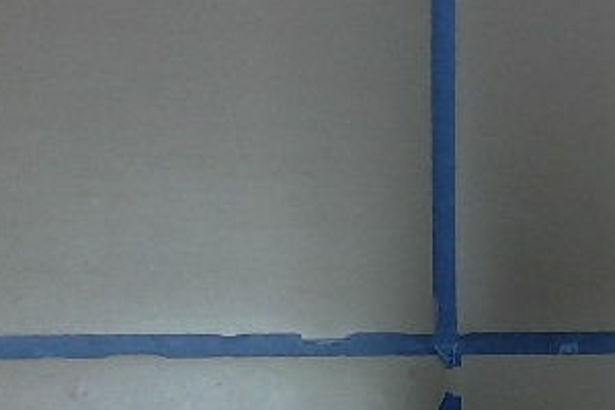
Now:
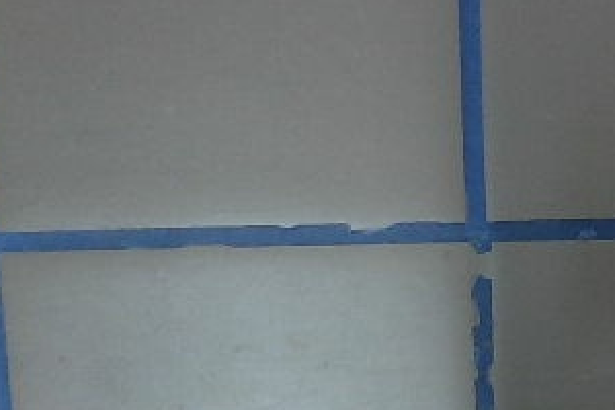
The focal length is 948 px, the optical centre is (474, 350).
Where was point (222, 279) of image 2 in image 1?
[151, 394]
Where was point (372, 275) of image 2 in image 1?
[324, 391]
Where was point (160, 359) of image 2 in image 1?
out of view
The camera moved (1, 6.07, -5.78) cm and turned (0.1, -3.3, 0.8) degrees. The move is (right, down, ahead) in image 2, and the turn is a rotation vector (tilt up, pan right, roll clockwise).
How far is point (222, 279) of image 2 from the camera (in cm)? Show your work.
Same point in image 1: (151, 394)
Lens distortion: small
Corrected for the turn = (151, 394) rotated by (-0.1, 3.3, -0.8) degrees = (211, 399)
Shift in y = 399 - 279 = 120 px
Pixels from centre = 399 - 350 = 49 px
Depth = (focal length · move down - pixels from centre · move ahead) / shift = (948 · 6.07 - 49 · (-5.78)) / 120 = (5754.36 - (-283.22)) / 120 = 6037.58 / 120 = 50.3 cm
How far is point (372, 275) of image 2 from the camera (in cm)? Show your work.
Same point in image 1: (324, 391)
Lens distortion: small
Corrected for the turn = (324, 391) rotated by (-0.1, 3.3, -0.8) degrees = (380, 394)
Shift in y = 394 - 275 = 119 px
Pixels from centre = 394 - 350 = 44 px
Depth = (focal length · move down - pixels from centre · move ahead) / shift = (948 · 6.07 - 44 · (-5.78)) / 119 = (5754.36 - (-254.32)) / 119 = 6008.68 / 119 = 50.5 cm
